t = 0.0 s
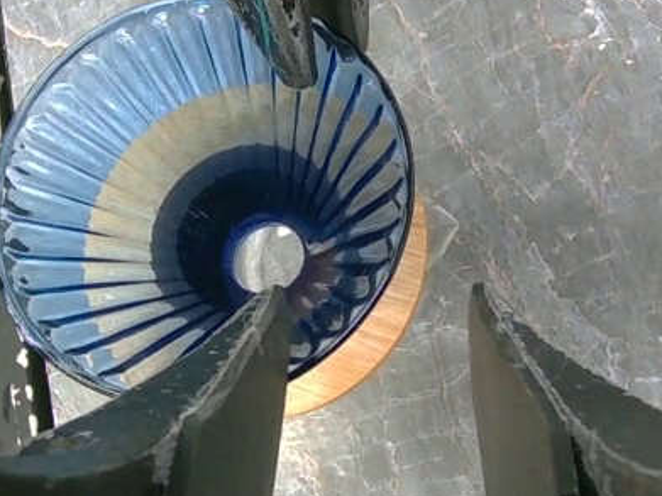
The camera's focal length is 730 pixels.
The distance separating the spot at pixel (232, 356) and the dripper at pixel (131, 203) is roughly 3.8 inches.
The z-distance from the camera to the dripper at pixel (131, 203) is 7.6 inches.
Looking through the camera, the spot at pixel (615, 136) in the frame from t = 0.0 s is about 13.8 inches away.
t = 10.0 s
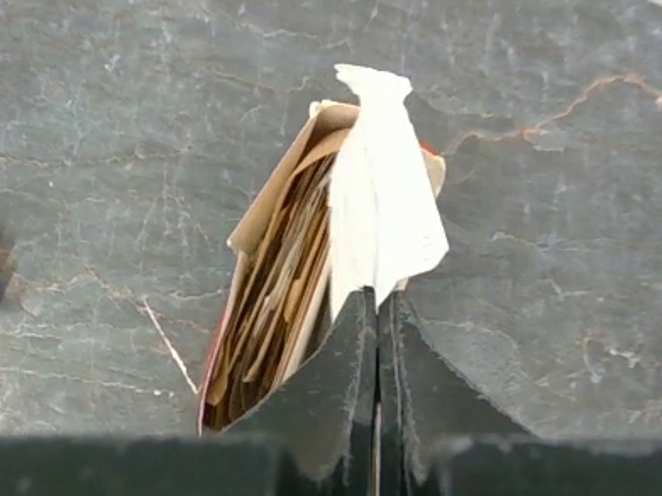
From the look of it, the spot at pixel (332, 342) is 4.4 inches from the camera.
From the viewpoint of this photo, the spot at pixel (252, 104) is 16.2 inches away.
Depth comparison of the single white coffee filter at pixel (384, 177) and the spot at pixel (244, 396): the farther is the spot at pixel (244, 396).
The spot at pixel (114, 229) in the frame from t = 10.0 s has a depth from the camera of 15.5 inches.
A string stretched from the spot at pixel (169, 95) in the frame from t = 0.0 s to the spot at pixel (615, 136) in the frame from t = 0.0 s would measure 9.6 inches.
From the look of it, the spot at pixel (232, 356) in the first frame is 4.2 inches from the camera.
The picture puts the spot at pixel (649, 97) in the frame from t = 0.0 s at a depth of 13.8 inches.
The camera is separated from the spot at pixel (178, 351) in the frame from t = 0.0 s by 7.6 inches.
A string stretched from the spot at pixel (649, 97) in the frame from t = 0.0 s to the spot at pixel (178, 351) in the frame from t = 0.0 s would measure 10.7 inches.
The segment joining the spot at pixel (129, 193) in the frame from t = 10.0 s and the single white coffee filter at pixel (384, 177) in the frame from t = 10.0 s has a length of 10.9 inches.
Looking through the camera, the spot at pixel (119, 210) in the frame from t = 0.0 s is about 7.5 inches away.
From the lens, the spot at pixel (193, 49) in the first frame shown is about 7.1 inches away.
